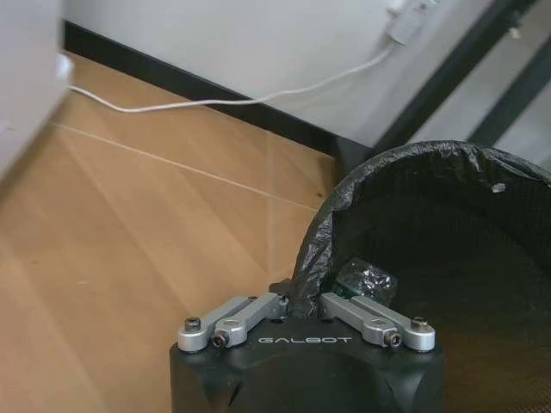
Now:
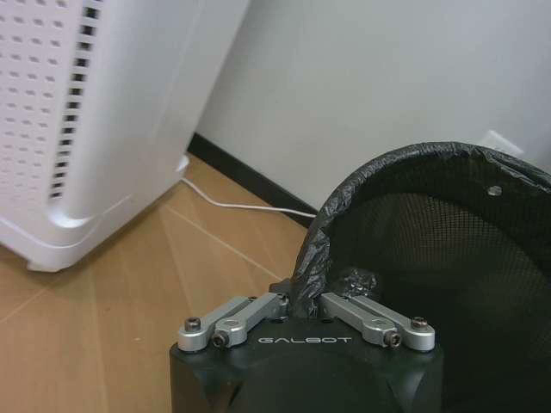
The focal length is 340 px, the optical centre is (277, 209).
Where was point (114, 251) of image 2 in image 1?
[15, 196]
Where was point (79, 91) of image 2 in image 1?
out of view
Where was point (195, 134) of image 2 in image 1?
[67, 23]
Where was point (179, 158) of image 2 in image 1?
[56, 60]
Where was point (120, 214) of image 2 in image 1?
[2, 150]
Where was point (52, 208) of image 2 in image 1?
out of view
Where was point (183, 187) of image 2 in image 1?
[77, 97]
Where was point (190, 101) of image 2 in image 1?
out of view
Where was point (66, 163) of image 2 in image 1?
out of view
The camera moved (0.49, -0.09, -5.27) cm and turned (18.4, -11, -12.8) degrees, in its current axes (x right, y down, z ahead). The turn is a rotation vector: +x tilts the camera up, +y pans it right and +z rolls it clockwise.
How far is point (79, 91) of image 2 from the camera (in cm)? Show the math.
In image 1: out of view, so can't triangulate
Depth by eye ≈ 30.8 cm
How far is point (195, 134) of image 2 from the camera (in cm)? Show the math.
In image 1: (67, 23)
Lens distortion: small
Corrected for the turn = (67, 23) rotated by (-18.4, 11, 12.8) degrees = (192, 129)
Shift in y = 129 - 134 = -5 px, too small to triangulate
Depth by eye ≈ 87.5 cm
